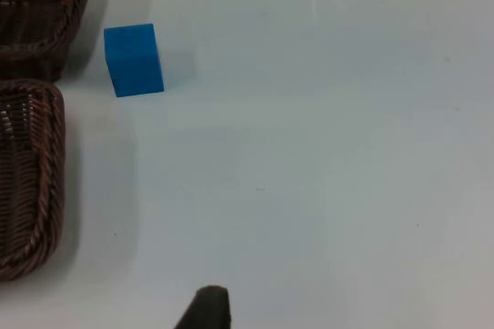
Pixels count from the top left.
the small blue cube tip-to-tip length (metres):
0.07
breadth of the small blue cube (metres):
0.05
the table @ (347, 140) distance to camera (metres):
0.52
